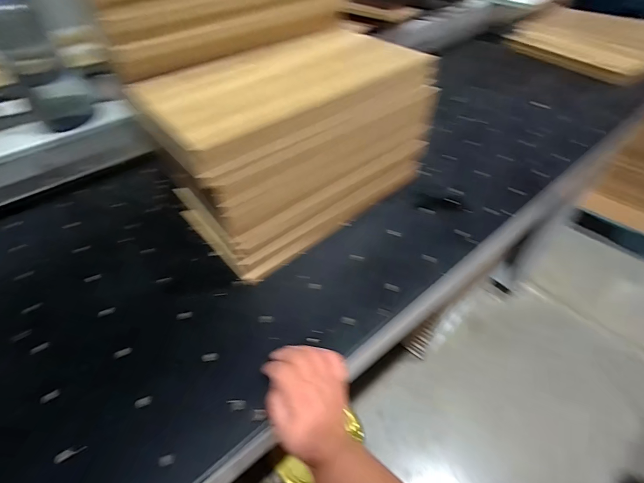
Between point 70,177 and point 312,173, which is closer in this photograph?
point 312,173

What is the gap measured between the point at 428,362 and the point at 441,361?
0.158 feet

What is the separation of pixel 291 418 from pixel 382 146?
0.387 metres

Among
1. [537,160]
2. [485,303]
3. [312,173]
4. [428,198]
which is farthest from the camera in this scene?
[485,303]

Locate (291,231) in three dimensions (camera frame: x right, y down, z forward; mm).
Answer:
(-45, -15, 493)

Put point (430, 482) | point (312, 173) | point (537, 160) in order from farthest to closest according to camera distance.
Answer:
1. point (430, 482)
2. point (537, 160)
3. point (312, 173)

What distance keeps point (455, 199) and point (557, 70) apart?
646 mm

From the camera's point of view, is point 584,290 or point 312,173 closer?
point 312,173

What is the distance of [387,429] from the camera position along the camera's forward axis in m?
1.213

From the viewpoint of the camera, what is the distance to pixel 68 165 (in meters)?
0.637

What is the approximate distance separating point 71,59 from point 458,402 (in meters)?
1.483

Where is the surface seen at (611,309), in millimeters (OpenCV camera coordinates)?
(1265, 295, 1507)

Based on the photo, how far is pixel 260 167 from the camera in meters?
0.392

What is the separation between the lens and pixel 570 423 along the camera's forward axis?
1.154 m

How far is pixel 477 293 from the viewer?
4.739 feet

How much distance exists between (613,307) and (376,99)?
1668 millimetres

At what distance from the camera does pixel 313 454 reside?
33.7 cm

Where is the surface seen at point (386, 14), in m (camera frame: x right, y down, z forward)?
(0.169, -0.601, 0.885)

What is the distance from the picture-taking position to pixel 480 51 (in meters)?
0.969

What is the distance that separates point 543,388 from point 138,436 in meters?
1.343

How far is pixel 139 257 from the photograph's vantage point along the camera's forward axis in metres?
0.539

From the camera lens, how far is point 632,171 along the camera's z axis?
66.51 inches

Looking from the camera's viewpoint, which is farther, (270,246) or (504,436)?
(504,436)
